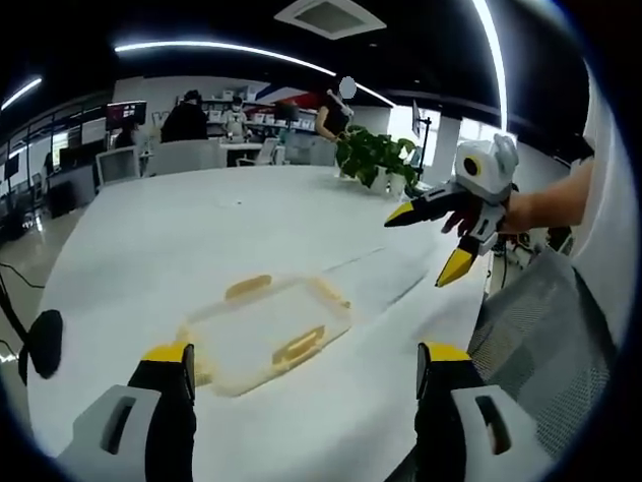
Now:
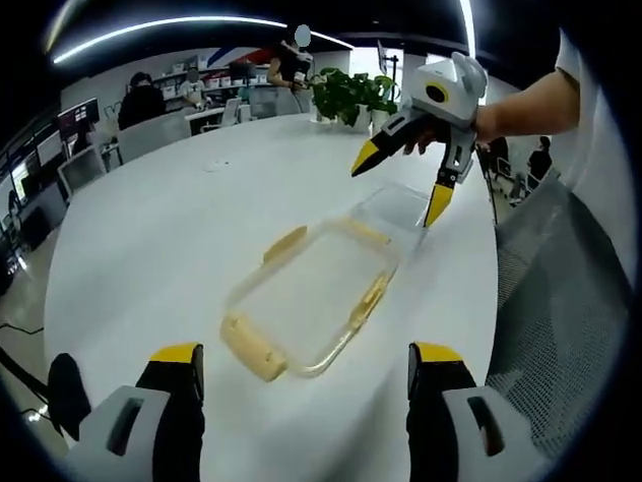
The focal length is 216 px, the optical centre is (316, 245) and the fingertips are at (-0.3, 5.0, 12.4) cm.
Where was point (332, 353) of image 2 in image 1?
[252, 384]
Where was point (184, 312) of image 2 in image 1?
[155, 316]
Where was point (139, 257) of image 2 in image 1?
[138, 263]
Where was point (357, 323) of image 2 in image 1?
[280, 367]
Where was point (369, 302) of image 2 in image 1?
[295, 351]
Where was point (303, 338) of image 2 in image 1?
[234, 364]
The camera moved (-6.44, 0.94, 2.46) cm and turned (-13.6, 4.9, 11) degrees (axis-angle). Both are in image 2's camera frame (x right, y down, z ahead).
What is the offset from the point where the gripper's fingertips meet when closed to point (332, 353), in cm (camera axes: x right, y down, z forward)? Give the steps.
In image 1: (252, 384)
Lens distortion: too large to triangulate
Depth: about 15.7 cm
Right of the camera: about 1.3 cm
Down from the camera: about 8.6 cm
Offset = (right, down, depth) - fingertips = (1.3, 8.6, 15.7) - (-0.3, 5.0, 12.4) = (1.6, 3.6, 3.3) cm
If I closed now, would that point be between the fingertips? no
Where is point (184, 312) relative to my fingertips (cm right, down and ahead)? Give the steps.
In image 1: (155, 316)
Lens distortion: too large to triangulate
Depth: about 17.4 cm
Right of the camera: about -12.9 cm
Down from the camera: about 6.5 cm
Offset = (right, down, depth) - fingertips = (-12.9, 6.5, 17.4) - (-0.3, 5.0, 12.4) = (-12.6, 1.5, 5.0) cm
If I closed now, would that point be between the fingertips? no
